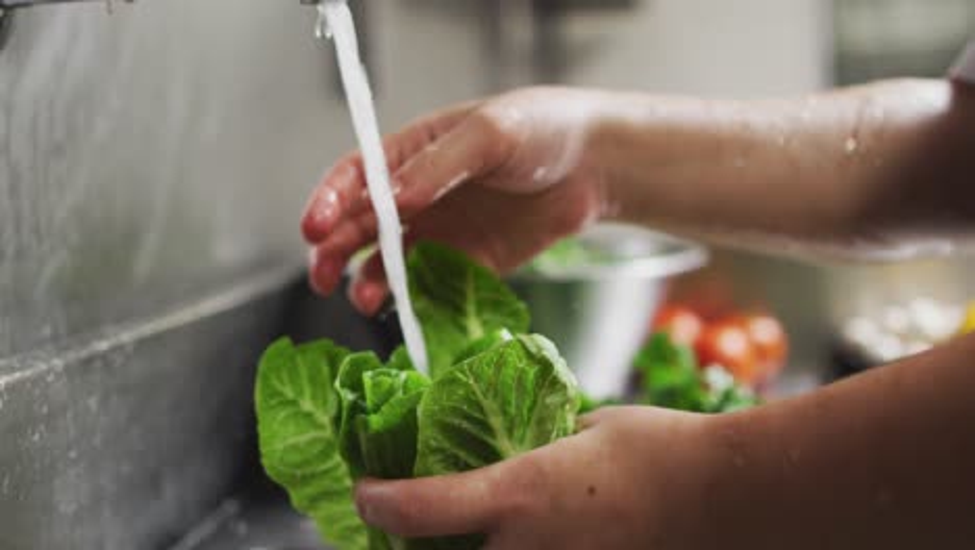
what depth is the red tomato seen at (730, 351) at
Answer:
1509 mm.
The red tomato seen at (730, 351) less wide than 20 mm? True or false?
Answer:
False.
